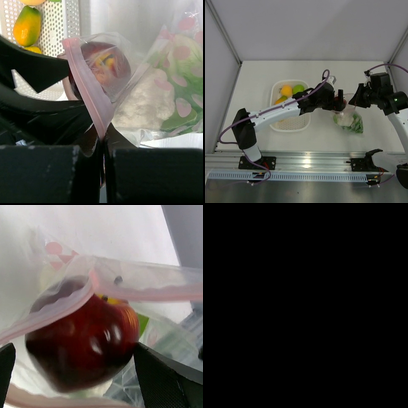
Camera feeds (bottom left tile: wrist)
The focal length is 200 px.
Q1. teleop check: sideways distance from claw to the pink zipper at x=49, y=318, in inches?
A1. left by 0.6 inches

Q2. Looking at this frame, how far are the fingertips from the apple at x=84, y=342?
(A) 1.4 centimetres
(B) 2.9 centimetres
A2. B

